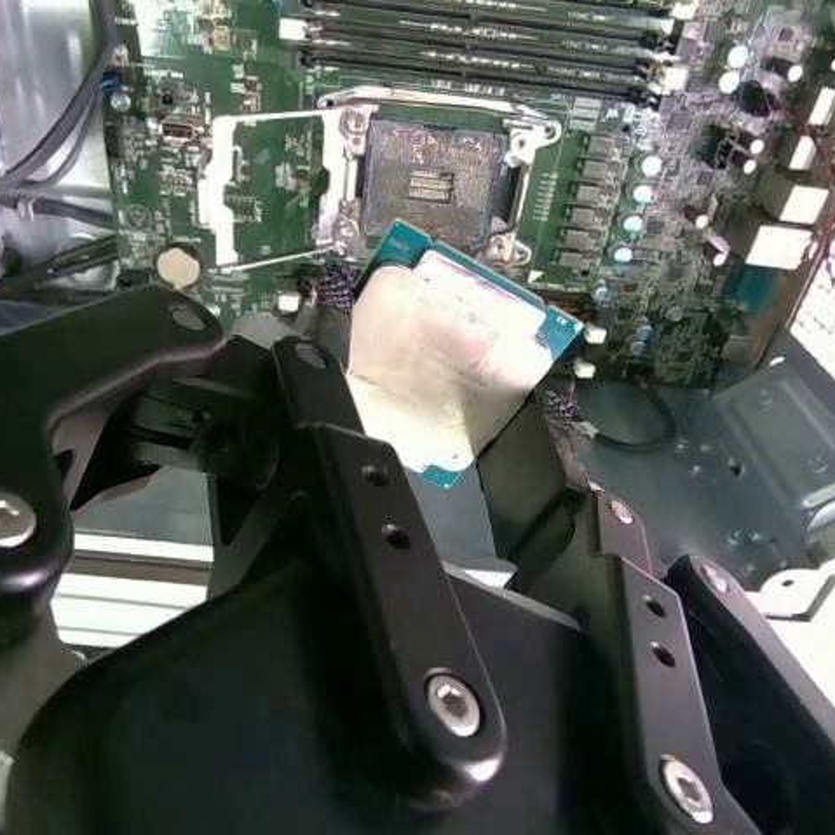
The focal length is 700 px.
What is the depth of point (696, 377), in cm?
36.0
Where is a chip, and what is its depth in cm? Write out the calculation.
Pixel: (441, 180)
Edge pixels: (364, 177), (508, 193)
Apparent span = sqrt((508 - 364)^2 + (193 - 177)^2) = 145 px
Physical span ≈ 6.4 cm
Distance from the camera = focal length * physical span / apparent span = 700 * 6.4 / 145 = 30.9 cm
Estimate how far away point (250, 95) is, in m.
0.29
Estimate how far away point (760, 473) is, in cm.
27.2
